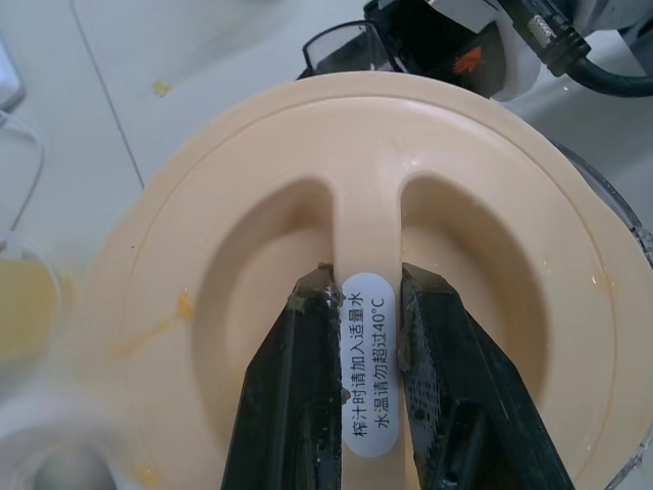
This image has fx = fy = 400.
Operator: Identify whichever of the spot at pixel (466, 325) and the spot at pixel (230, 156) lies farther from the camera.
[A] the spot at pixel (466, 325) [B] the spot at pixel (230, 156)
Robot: B
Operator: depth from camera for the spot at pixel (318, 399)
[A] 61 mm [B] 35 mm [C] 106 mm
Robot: A
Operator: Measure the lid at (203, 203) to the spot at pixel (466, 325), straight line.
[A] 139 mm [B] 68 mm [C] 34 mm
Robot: B
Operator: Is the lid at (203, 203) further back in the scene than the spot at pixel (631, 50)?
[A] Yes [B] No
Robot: B
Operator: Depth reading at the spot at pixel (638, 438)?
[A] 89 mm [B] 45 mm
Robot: A
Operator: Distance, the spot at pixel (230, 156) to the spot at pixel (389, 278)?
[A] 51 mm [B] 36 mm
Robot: A
